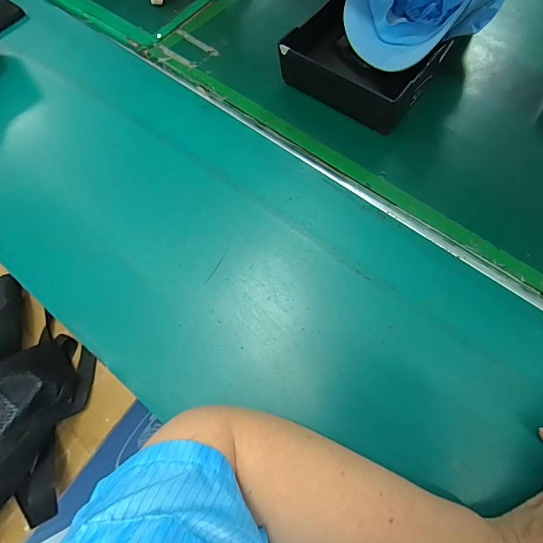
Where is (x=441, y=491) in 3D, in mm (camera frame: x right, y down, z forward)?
(145, 184, 318)

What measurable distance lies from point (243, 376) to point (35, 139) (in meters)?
0.402

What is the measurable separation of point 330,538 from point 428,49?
46.1cm

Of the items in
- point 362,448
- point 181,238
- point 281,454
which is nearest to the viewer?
point 281,454

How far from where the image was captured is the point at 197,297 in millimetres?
407

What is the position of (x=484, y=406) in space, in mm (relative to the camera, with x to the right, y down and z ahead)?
(194, 122, 330)

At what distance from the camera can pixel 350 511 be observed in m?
0.271

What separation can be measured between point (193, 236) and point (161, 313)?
8.8 centimetres

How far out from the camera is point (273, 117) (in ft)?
1.467

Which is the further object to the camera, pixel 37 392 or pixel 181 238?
pixel 37 392

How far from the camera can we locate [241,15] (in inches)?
20.15

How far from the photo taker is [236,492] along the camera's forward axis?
254 millimetres

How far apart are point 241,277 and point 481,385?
0.256 meters

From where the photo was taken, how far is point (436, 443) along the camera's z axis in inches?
13.07

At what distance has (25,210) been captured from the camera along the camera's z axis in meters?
0.461

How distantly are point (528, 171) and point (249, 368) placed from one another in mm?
402

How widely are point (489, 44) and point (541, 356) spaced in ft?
1.331

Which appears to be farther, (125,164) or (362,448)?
(125,164)

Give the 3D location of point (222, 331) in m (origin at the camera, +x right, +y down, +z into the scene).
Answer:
(-0.046, 0.058, 0.392)

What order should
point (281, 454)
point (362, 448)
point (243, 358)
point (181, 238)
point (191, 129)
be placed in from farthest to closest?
point (191, 129)
point (181, 238)
point (243, 358)
point (362, 448)
point (281, 454)

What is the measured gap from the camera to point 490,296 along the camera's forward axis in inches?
14.11

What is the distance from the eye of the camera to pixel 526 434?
314mm
